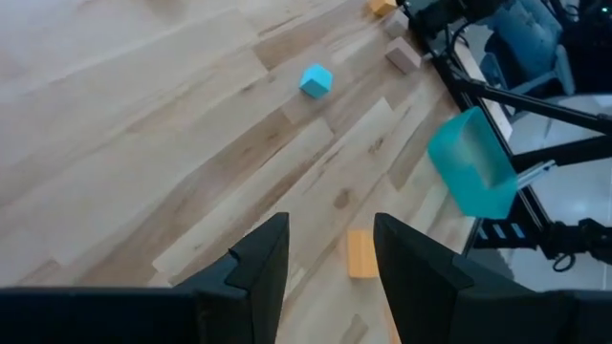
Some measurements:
Comparing the orange block at [361, 253] and the point at [133, 50], the smaller distance from the camera belongs to the point at [133, 50].
The image puts the point at [586, 143] at a depth of 22.6 inches.
For the point at [135, 104] versus the point at [495, 224], the deeper object is the point at [495, 224].
The point at [556, 93] appears at a camera distance of 67.3 inches.
Looking at the point at [508, 18] and the point at [273, 229], what sits nearer the lens is the point at [273, 229].
In the real scene, the point at [556, 93] and the orange block at [361, 253] are separated by 76.2 inches, point to point.
